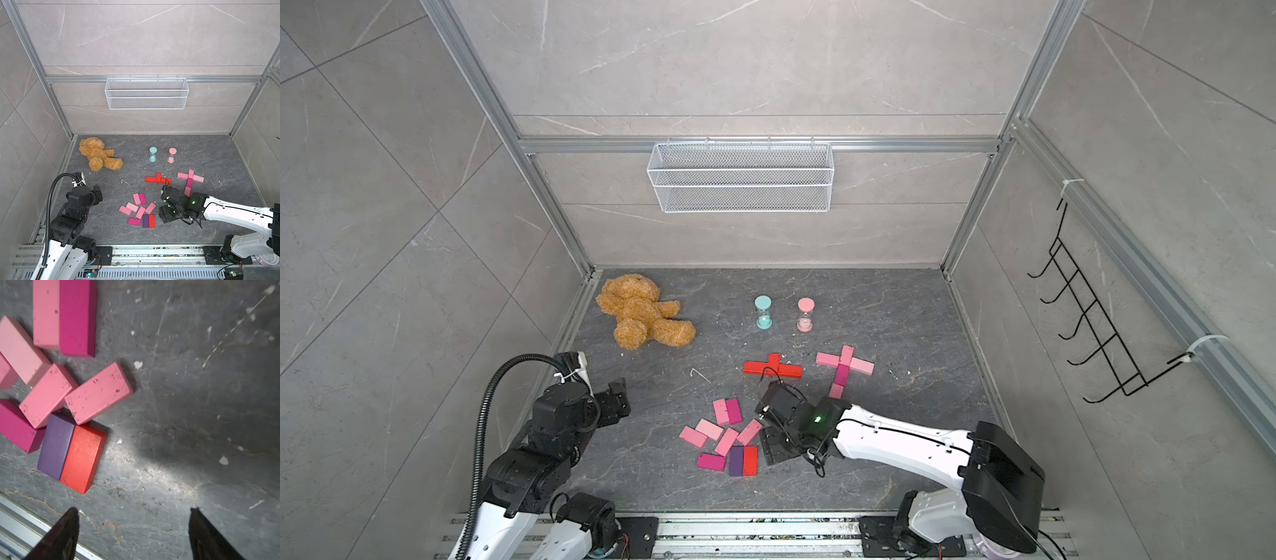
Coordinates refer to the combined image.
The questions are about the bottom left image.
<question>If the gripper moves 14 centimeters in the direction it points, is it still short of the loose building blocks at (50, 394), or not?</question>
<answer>No.</answer>
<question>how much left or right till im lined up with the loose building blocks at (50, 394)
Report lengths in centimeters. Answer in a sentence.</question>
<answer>Measured sideways from the fingers, the position of the loose building blocks at (50, 394) is 8 centimeters to the left.</answer>
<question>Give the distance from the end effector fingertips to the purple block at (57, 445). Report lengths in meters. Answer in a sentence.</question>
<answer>The gap between the jaw tips and the purple block at (57, 445) is about 0.11 meters.</answer>
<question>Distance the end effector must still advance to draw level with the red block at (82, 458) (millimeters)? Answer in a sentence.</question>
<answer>Measured along the approach axis, the fingertips are short of the red block at (82, 458) by 63 millimeters.</answer>
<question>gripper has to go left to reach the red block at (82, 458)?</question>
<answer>Yes.</answer>
